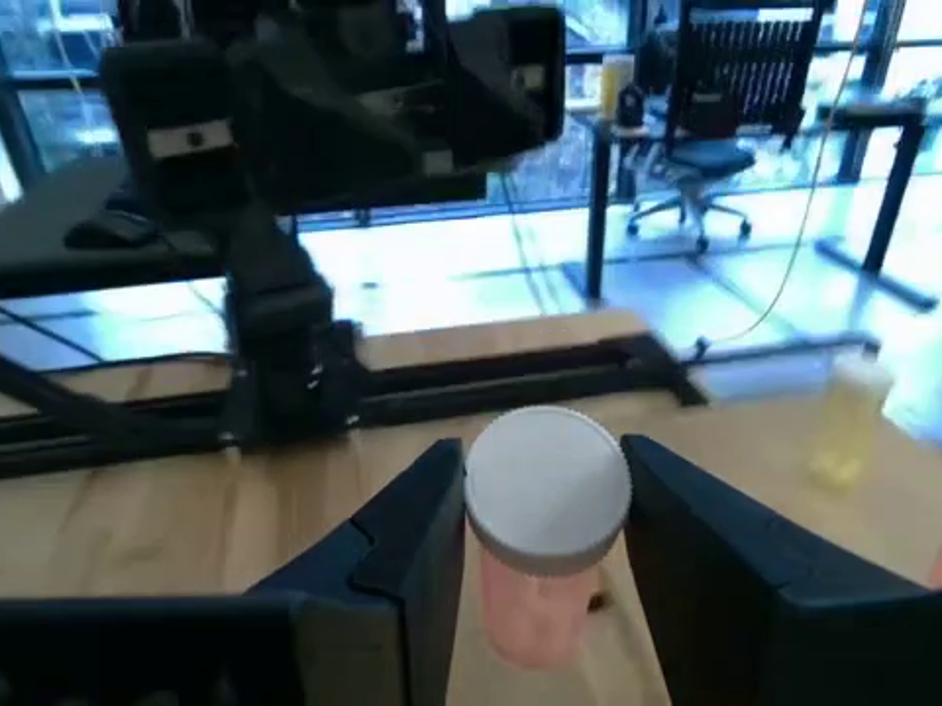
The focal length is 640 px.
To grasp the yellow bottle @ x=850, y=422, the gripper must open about 2.6 centimetres.
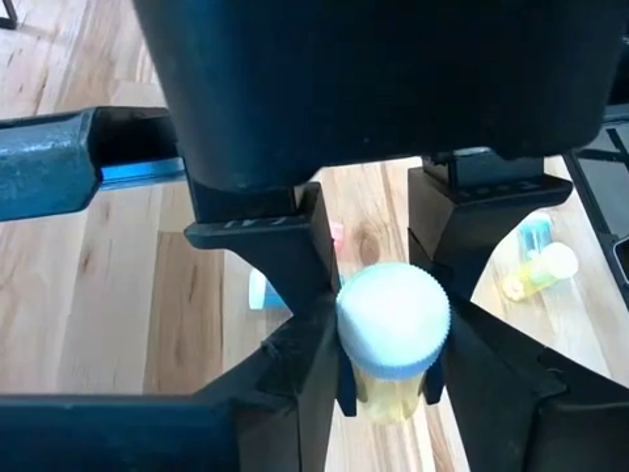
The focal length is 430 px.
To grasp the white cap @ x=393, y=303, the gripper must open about 2.3 centimetres.
